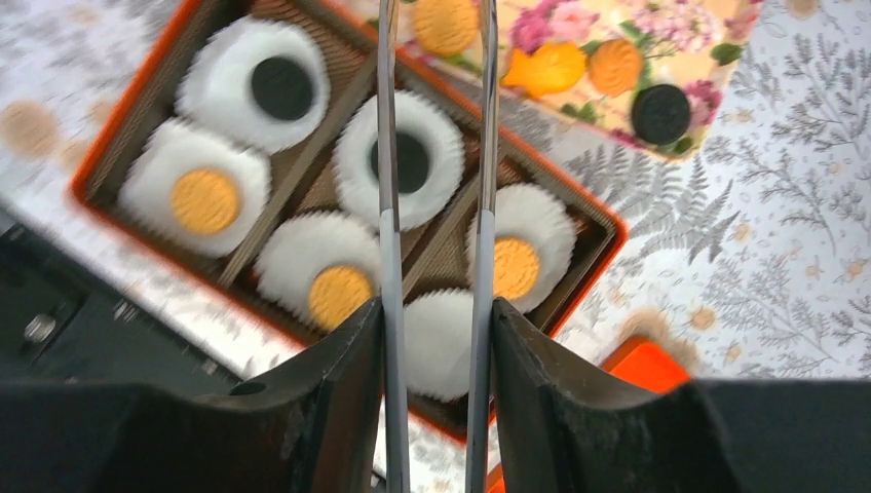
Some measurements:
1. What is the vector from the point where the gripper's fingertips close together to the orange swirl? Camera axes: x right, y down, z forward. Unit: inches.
(5.2, -6.4, 7.2)
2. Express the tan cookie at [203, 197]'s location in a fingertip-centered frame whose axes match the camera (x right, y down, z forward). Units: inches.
(-6.7, -2.3, 6.8)
